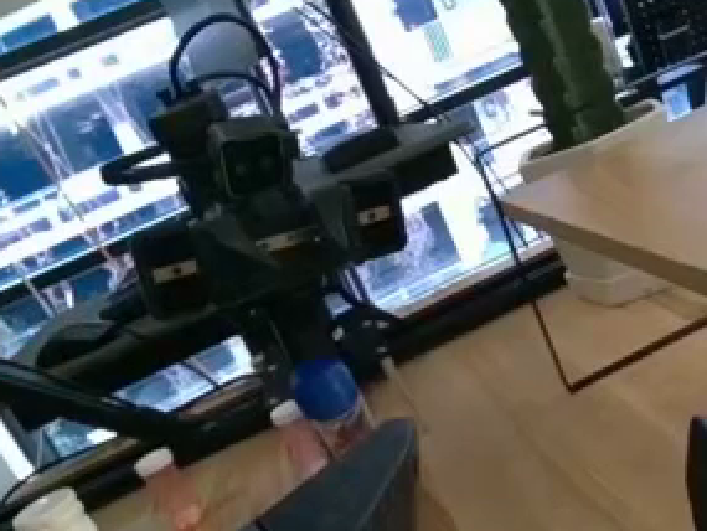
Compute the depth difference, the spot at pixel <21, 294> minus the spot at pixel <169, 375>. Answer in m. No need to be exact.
The gap is 2.02 m.
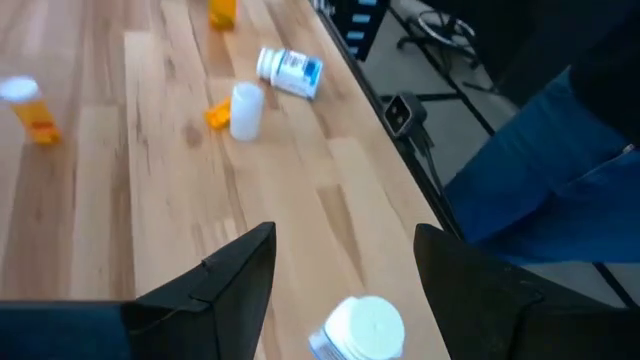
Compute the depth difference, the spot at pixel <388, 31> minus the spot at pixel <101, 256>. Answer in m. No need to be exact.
The gap is 2.12 m.
